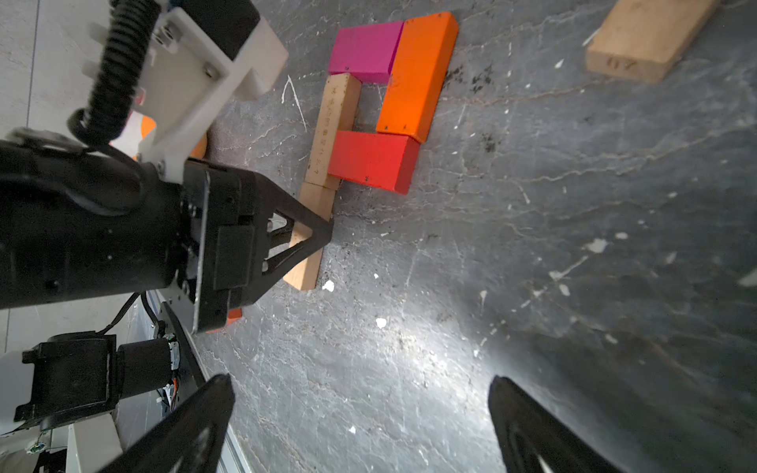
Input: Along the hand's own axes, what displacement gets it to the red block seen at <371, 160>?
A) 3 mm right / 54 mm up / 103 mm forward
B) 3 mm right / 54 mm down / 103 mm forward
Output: A)
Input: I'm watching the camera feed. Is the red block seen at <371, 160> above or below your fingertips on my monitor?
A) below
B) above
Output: B)
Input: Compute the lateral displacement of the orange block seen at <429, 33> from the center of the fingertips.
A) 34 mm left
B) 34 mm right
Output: B)
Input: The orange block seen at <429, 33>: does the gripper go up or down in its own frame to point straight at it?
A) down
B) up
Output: B)
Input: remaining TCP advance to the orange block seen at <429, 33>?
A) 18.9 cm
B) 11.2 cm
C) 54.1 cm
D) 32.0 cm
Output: B)
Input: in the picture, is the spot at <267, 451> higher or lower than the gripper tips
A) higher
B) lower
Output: B)
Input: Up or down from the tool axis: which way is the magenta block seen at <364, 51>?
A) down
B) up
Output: B)
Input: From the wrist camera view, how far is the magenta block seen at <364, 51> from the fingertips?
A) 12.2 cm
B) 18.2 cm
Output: B)
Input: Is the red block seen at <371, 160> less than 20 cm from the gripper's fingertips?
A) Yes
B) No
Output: A)
